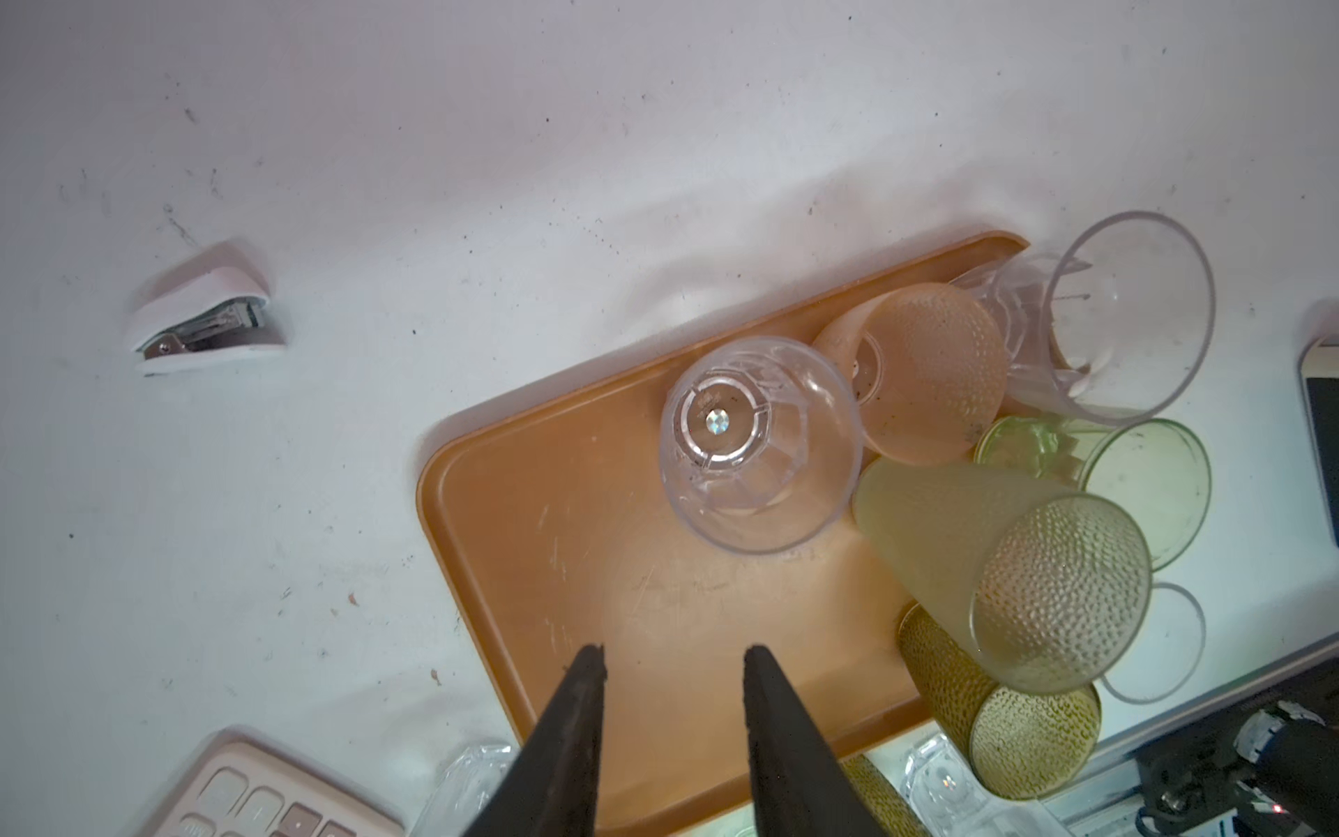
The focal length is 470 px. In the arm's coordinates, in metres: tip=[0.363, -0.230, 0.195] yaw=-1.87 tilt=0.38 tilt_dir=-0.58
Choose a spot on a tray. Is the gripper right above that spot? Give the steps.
Tray: pixel (579, 522)
Going straight down, the gripper lands at: (632, 473)
Gap right in the picture ~ -0.031 m
Gap up in the picture ~ -0.026 m
Picture right, in the arm's axes = (cos(yaw), sin(yaw)) = (cos(-1.87), sin(-1.87)) = (-0.295, -0.956)
Picture up, in the arm's axes = (-sin(yaw), cos(yaw)) = (0.956, -0.295)
Move = gap right * picture right + gap up * picture up = -0.031 * (-0.295, -0.956) + (-0.026) * (0.956, -0.295) = (-0.016, 0.037) m
Goal = tip + move = (0.363, -0.230) + (-0.016, 0.037) = (0.347, -0.193) m
Distance to move = sqrt((-0.016)**2 + 0.037**2) = 0.040 m
Lined up (within 0.02 m)? 0.040 >= 0.02, so no
